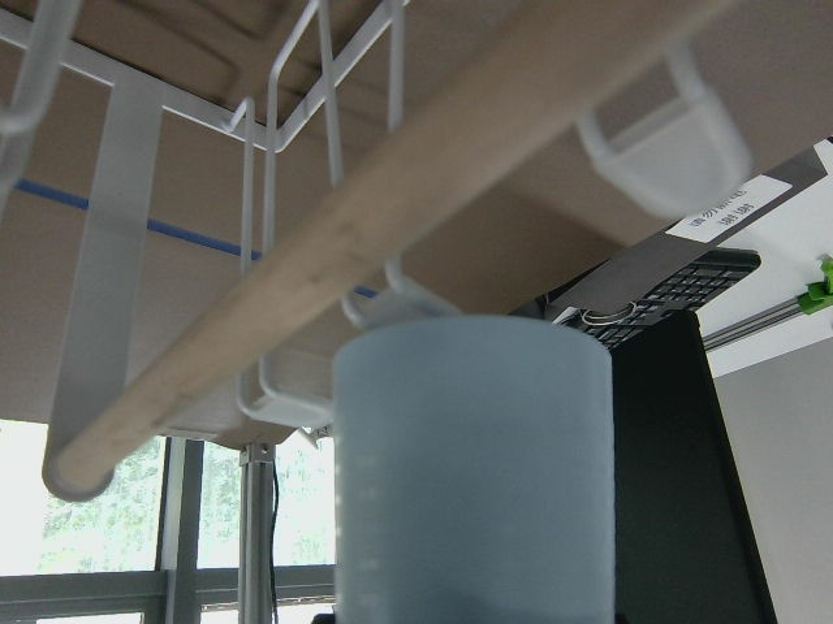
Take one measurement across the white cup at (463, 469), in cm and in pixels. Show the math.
Physical span ≈ 5.9 cm
Endpoints: (336, 469), (612, 469)
Span in the image = 612 − 336 = 276 px
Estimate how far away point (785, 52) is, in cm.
28.2
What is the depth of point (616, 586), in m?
0.471
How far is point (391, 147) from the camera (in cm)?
7.4
